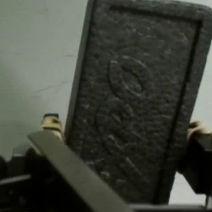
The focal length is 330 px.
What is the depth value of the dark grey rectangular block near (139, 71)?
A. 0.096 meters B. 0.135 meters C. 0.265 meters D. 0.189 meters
B.
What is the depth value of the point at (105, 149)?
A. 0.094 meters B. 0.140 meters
B.
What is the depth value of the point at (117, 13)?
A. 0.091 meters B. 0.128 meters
B.
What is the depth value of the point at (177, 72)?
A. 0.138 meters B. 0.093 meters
A.
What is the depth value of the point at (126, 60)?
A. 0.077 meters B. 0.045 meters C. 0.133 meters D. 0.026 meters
C.
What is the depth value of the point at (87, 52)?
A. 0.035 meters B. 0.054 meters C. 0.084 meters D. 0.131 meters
D.
